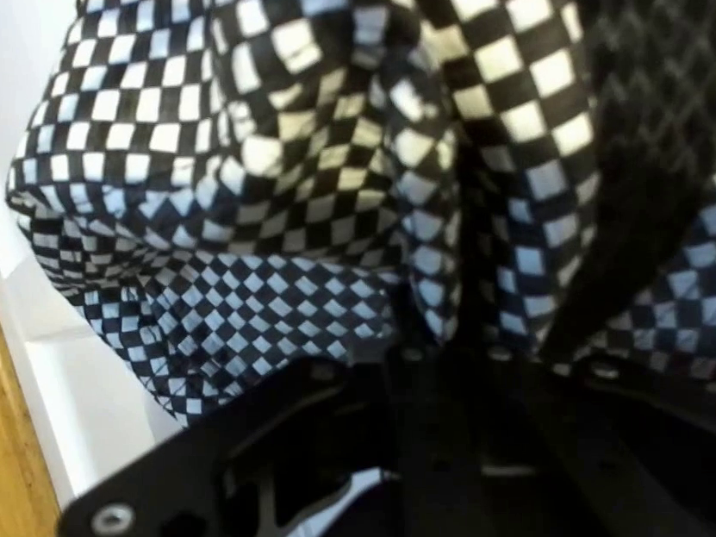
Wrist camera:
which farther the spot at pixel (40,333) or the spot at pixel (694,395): spot at pixel (40,333)
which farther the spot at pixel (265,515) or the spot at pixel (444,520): spot at pixel (265,515)
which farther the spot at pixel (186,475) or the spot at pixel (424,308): spot at pixel (424,308)
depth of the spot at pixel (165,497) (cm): 8.7
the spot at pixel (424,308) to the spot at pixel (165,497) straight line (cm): 6.5
